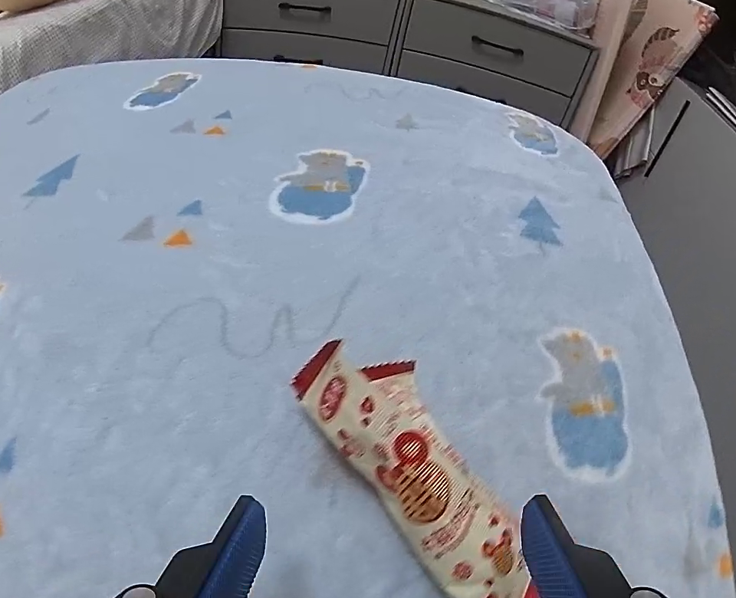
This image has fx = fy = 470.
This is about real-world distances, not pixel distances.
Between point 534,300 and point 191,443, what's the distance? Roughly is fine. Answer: 192 mm
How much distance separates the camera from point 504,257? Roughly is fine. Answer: 277 mm
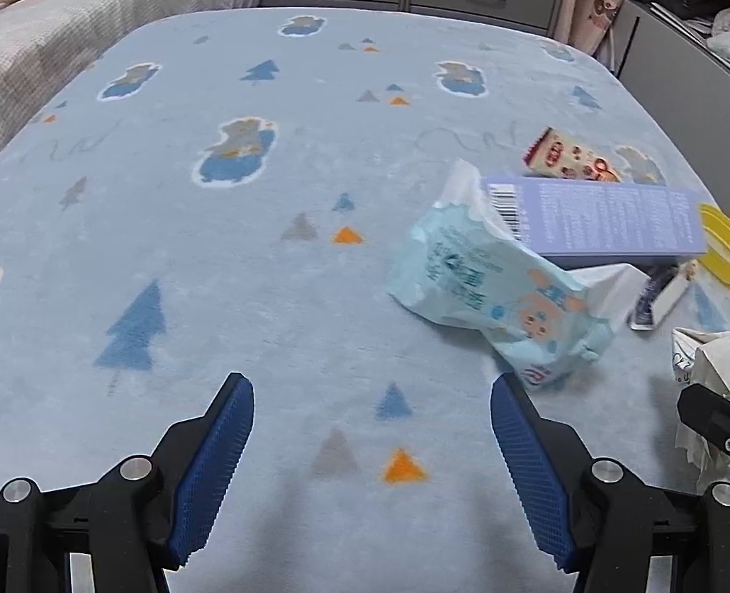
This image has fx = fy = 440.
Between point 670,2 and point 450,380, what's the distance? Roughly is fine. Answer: 1394 mm
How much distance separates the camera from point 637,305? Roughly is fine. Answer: 212 mm
